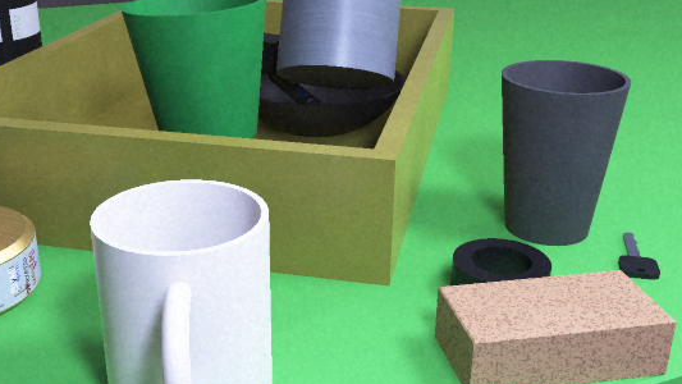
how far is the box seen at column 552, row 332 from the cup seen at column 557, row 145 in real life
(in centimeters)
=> 14.3
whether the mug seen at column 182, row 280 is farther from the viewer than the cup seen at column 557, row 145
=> No
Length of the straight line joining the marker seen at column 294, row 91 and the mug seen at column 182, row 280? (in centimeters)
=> 35.0
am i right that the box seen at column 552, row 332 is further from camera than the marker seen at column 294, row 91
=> No
